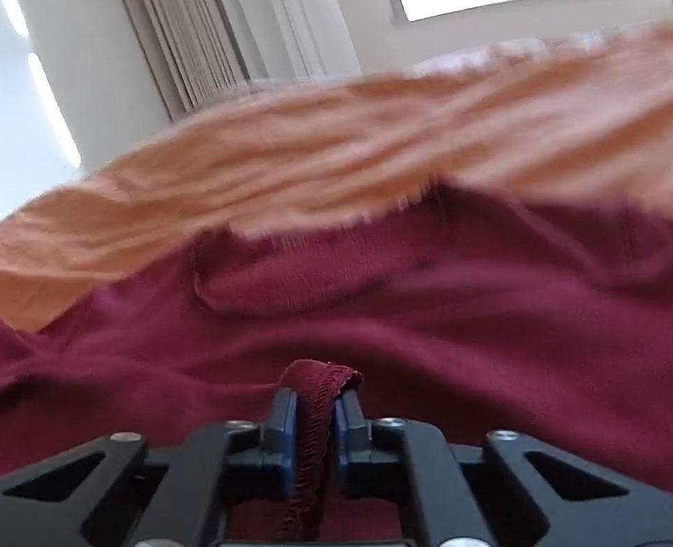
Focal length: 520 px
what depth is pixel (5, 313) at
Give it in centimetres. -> 42.2cm.
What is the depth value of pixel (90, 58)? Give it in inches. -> Maybe 88.6in.
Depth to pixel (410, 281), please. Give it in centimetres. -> Depth: 25.8cm.
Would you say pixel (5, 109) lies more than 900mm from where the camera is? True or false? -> true
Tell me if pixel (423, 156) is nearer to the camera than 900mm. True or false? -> true
